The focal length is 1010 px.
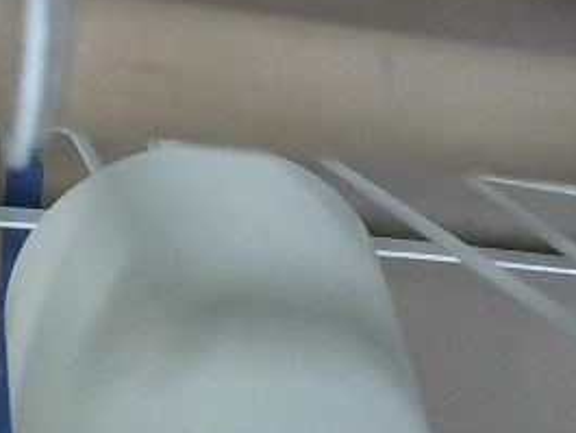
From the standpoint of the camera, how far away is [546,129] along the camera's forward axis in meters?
0.102

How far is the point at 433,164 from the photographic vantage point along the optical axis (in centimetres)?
10.2

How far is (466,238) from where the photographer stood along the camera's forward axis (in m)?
0.306

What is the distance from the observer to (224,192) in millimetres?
169

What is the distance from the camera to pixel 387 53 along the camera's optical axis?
9.7cm

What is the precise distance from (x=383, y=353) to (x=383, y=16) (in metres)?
0.146

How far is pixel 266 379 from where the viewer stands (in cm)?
13.1

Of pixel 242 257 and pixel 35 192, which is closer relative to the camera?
pixel 242 257

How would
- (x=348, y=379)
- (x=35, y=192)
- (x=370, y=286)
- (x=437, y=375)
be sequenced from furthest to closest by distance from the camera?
(x=437, y=375) > (x=35, y=192) > (x=370, y=286) > (x=348, y=379)

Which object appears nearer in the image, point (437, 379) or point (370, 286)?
point (370, 286)

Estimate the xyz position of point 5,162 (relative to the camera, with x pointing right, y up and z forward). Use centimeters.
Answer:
(-7.4, 1.4, 25.8)

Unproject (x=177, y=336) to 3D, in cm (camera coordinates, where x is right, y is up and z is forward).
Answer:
(-1.5, -1.6, 13.8)

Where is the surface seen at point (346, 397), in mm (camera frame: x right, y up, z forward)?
(7, -23, 135)

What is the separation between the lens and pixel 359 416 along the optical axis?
5.26 inches

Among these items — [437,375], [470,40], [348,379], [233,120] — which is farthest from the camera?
[437,375]

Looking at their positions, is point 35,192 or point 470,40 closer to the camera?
point 35,192

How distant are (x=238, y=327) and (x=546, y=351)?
0.679 feet

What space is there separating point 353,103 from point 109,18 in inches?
0.95

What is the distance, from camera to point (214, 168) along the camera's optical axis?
175 mm

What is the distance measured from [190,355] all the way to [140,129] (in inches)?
2.01

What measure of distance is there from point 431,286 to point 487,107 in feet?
0.695

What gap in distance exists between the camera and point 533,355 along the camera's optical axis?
1.066 ft
